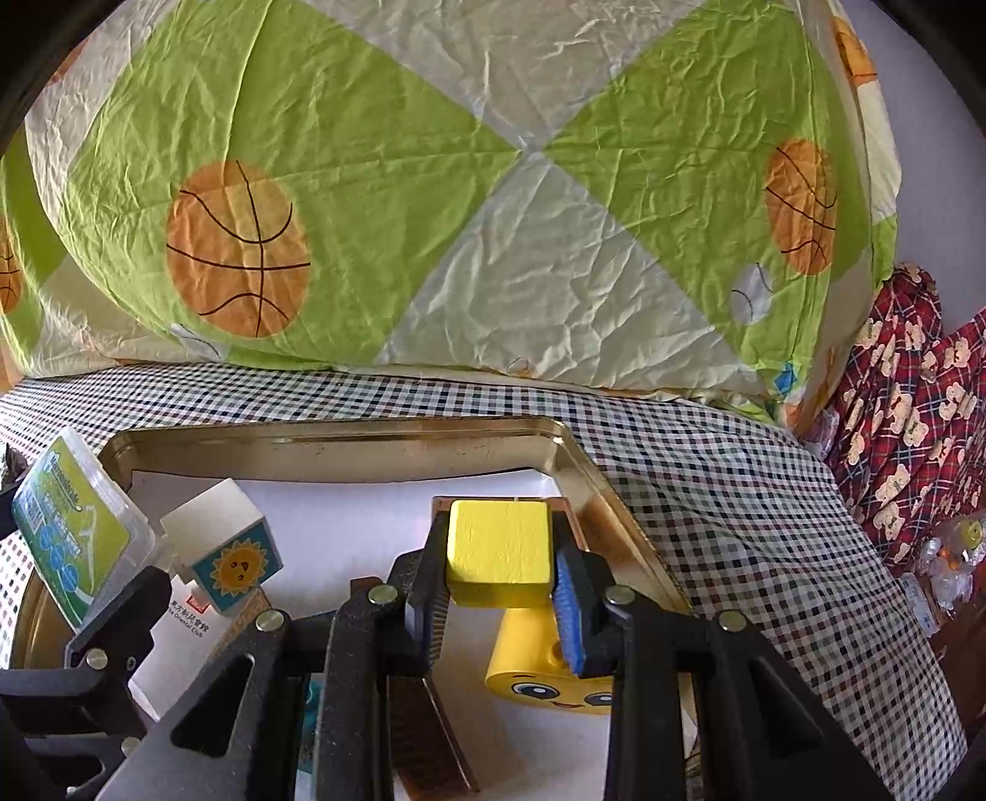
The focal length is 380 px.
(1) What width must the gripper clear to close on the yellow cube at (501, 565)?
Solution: About 1.1 in
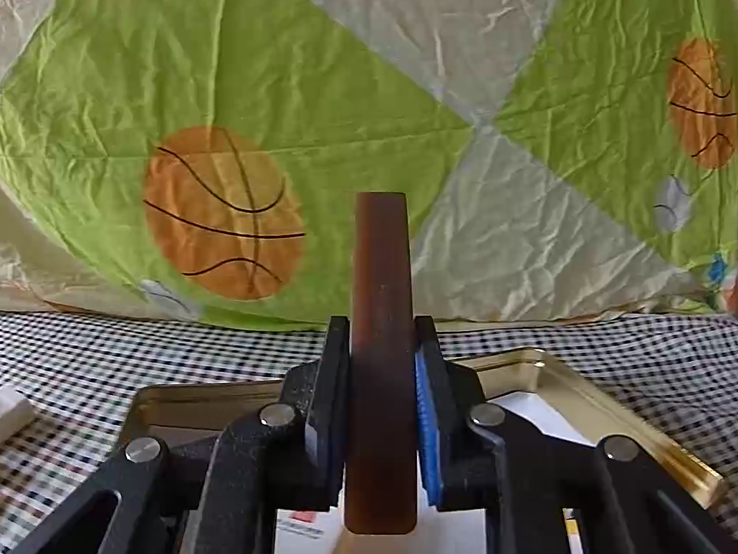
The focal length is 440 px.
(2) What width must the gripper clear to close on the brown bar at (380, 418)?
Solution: About 0.6 in
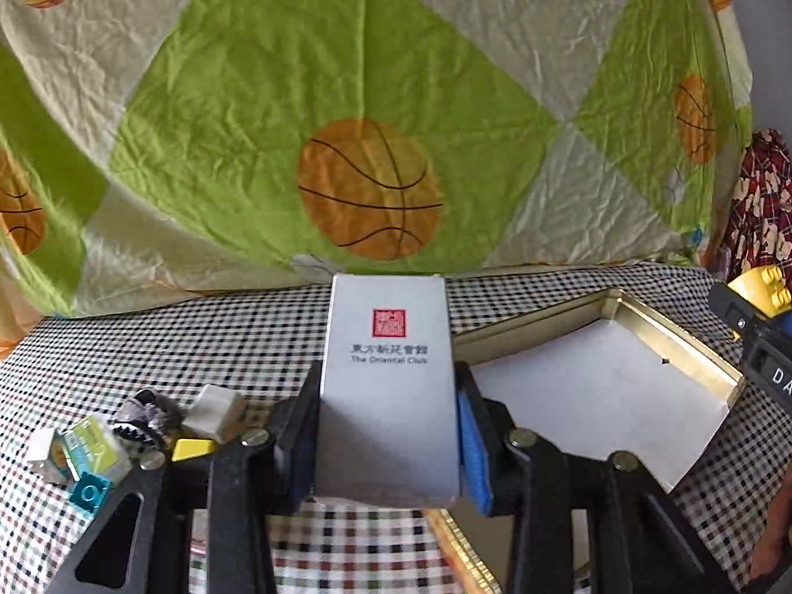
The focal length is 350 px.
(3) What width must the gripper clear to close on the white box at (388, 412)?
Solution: About 1.6 in
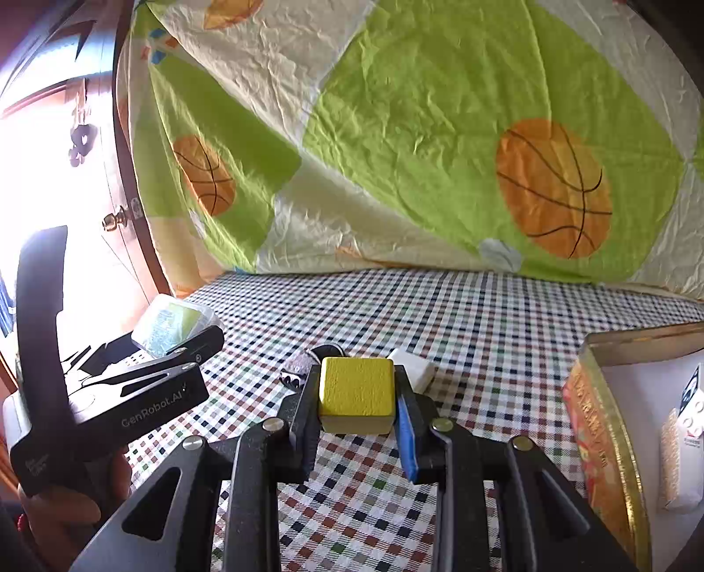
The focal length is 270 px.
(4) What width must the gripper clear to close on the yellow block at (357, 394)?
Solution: About 1.1 in
